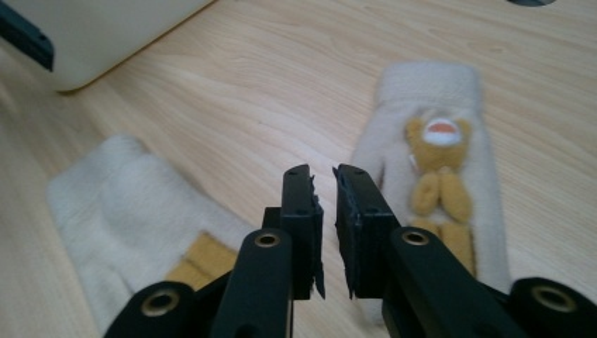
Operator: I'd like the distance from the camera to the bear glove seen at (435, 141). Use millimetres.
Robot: 187mm
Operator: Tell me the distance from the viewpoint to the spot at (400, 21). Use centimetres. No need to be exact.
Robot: 31cm
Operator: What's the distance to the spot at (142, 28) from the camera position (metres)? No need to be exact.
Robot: 0.33m
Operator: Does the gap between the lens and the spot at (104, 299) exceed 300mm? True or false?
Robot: false
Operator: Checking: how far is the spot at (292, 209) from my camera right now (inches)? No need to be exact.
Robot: 3in
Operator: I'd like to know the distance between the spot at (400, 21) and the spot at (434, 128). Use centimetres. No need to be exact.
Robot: 17cm
